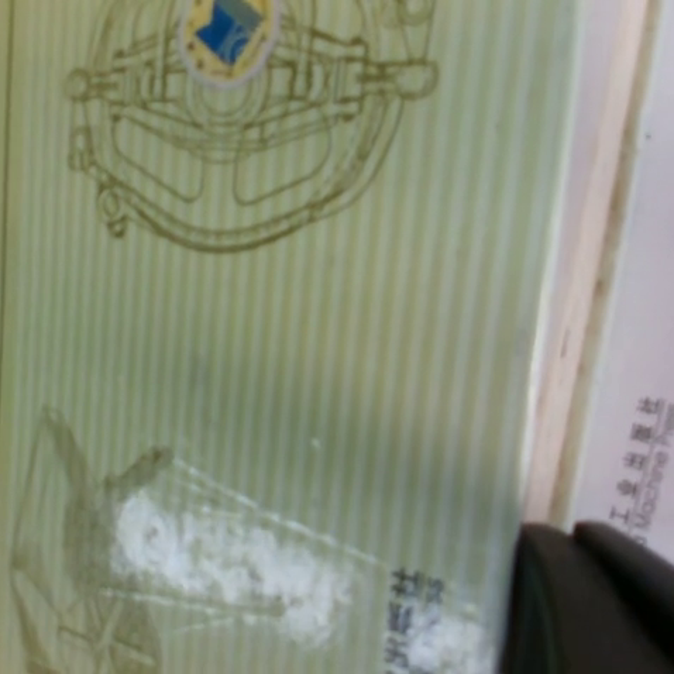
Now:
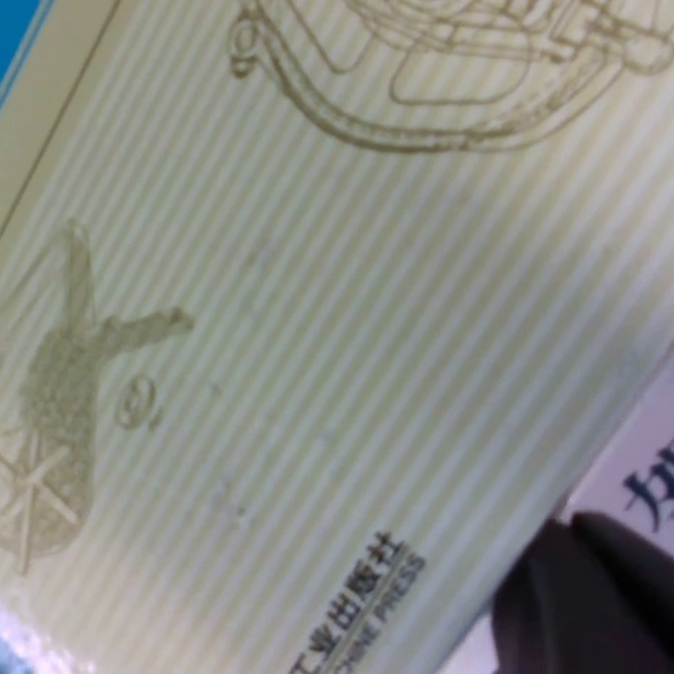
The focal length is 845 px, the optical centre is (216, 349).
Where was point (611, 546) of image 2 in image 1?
on the gripper
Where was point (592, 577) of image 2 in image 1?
on the gripper
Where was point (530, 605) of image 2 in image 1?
on the gripper
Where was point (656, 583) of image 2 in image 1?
on the gripper
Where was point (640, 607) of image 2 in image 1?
on the gripper
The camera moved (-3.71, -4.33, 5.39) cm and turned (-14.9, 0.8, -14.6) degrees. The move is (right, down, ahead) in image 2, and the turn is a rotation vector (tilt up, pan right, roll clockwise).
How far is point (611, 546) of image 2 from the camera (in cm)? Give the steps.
Match in image 1: it moves with the camera, so can't triangulate
Depth by eye ≈ 10.4 cm
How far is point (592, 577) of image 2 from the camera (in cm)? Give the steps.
Match in image 1: it moves with the camera, so can't triangulate
Depth by eye ≈ 9.6 cm
